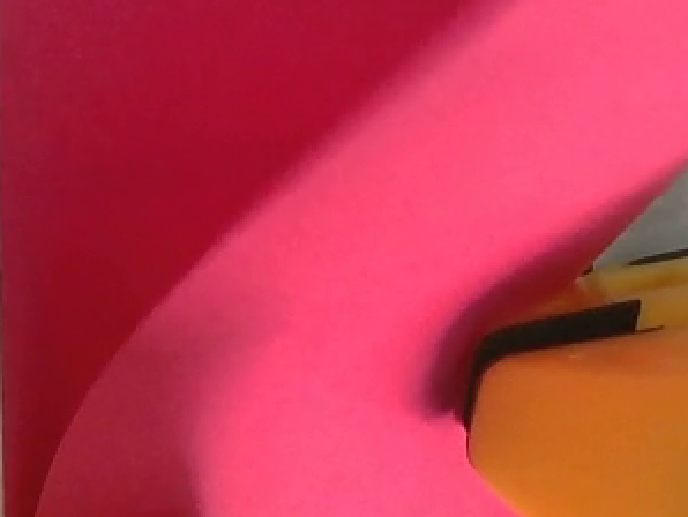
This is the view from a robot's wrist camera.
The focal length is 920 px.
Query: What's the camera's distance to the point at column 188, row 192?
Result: Approx. 8.6 centimetres.
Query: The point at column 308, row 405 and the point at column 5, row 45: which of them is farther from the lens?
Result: The point at column 308, row 405.
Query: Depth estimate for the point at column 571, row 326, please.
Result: Approx. 12.7 centimetres.
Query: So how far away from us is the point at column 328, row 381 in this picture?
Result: Approx. 10.7 centimetres.
